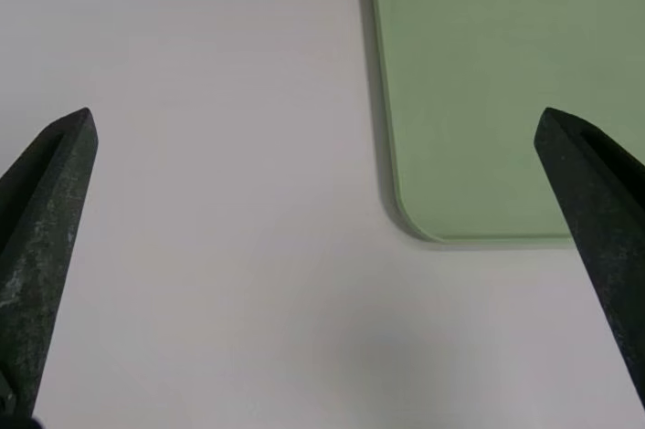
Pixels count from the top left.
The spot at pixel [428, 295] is 0 inches above the tabletop.
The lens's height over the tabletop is 14 inches.
